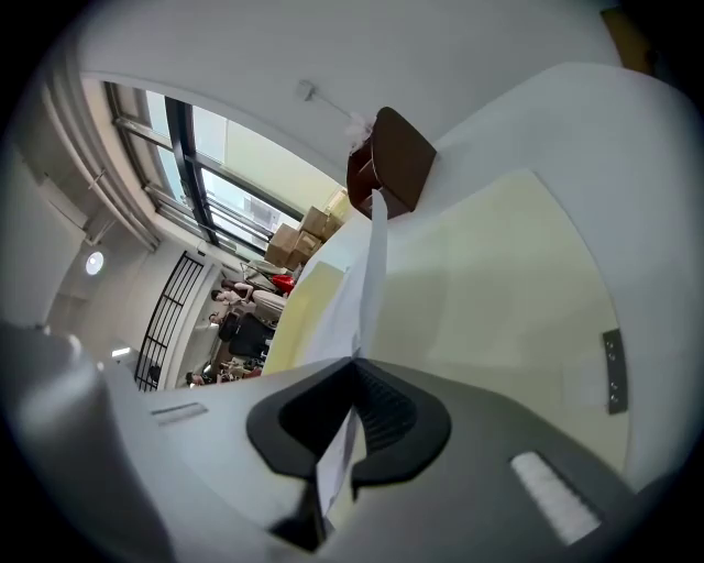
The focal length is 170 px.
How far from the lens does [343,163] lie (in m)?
0.86

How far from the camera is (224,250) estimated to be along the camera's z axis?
3.27 metres

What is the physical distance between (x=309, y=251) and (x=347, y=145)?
74.9 cm

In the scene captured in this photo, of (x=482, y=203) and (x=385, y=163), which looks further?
(x=385, y=163)

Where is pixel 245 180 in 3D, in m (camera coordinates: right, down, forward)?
(-1.198, -1.070, 1.469)

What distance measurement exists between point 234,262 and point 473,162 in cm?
436.1

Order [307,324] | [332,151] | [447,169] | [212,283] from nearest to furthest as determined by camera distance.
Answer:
[447,169], [307,324], [332,151], [212,283]

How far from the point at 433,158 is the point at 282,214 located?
1991 mm

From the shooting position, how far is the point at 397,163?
20.8 centimetres

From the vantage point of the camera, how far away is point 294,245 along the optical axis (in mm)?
1196

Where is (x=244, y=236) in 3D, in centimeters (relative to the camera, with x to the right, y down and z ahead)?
(-194.6, -73.2, 256.4)

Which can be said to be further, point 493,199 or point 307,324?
point 307,324

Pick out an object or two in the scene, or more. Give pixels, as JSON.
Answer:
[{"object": "paper", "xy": [362, 271]}]

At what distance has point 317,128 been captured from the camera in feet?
2.27

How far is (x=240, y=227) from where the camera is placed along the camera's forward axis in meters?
2.20

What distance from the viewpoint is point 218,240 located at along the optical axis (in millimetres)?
3038

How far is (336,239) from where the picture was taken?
562 millimetres

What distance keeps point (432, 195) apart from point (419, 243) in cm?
8.3
